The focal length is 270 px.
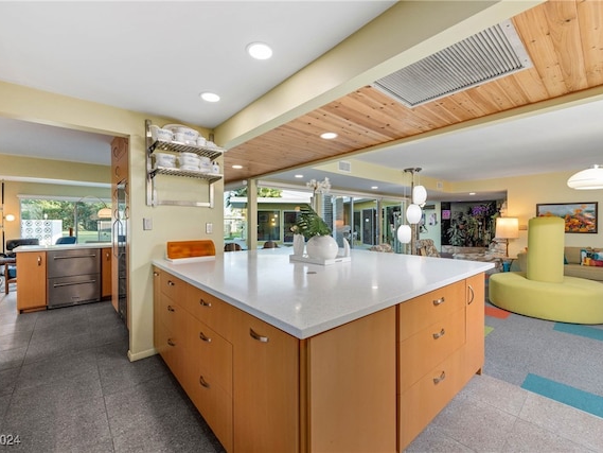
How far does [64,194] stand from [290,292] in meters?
7.97

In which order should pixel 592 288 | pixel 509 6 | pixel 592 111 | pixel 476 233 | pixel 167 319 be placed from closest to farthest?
pixel 509 6
pixel 167 319
pixel 592 111
pixel 592 288
pixel 476 233

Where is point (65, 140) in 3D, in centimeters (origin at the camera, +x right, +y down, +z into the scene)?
(-326, -119, 371)

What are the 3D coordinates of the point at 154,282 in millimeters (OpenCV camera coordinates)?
(-1420, 540, 2593)

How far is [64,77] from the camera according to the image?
1957 millimetres

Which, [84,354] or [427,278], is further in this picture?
[84,354]

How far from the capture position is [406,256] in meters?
2.82

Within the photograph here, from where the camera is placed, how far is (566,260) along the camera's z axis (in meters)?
5.60

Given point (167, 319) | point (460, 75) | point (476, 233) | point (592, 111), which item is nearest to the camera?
point (460, 75)

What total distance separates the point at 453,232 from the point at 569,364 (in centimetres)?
955

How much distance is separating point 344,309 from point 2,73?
2802mm

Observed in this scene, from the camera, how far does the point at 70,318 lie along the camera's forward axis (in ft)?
11.8

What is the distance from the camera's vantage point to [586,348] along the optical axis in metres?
2.75

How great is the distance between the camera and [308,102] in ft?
6.07

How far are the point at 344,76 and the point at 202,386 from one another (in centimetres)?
203

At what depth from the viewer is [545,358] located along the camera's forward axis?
256cm

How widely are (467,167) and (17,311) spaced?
26.1ft

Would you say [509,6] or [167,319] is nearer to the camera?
[509,6]

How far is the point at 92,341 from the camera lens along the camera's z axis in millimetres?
2913

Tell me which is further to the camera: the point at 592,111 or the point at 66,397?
the point at 592,111

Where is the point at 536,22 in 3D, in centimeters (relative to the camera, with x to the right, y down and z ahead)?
(118, -102, 136)

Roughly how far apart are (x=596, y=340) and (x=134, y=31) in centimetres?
496

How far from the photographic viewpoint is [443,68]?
177cm
